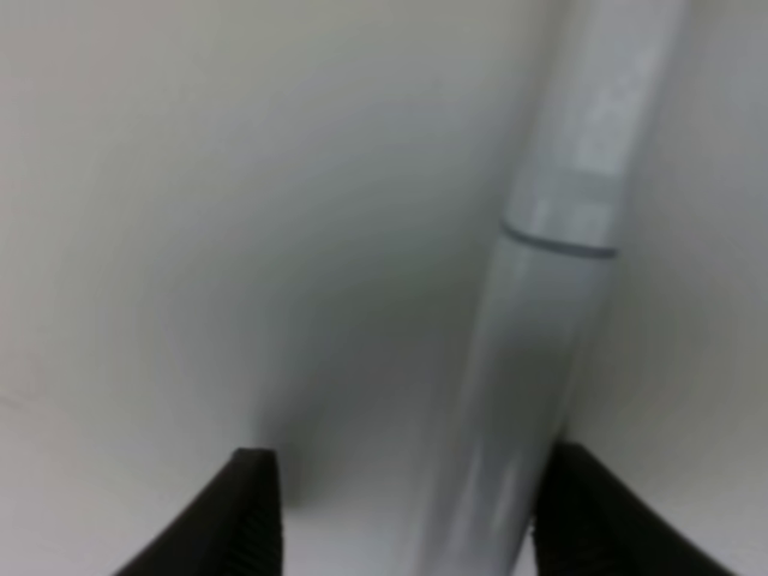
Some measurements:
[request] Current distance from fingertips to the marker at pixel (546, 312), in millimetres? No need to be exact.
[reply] About 38 mm
